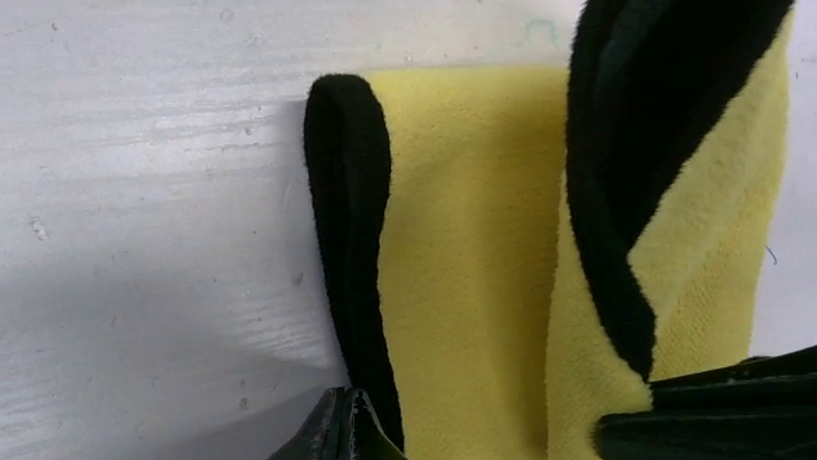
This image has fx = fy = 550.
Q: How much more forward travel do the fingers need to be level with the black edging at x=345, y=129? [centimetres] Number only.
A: 3.7
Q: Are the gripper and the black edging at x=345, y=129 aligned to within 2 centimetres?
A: No.
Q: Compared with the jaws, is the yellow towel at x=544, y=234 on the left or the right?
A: right
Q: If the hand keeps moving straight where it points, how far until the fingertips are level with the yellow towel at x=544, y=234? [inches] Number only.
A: 1.6
